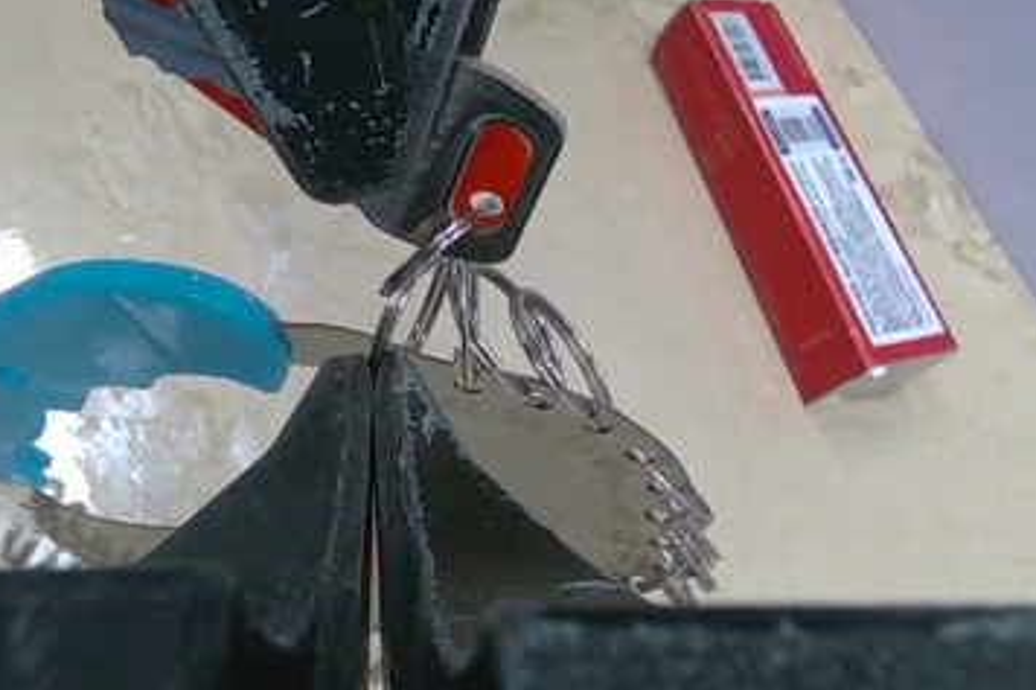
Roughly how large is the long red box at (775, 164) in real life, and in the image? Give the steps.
Actual size ≈ 19.0 cm
Endpoints: (694, 1), (887, 386)
Size in pixels = √((887 − 694)² + (386 − 1)²) = 431 px
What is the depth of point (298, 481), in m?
0.099
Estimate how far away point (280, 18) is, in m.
0.109
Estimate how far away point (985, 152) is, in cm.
55.9
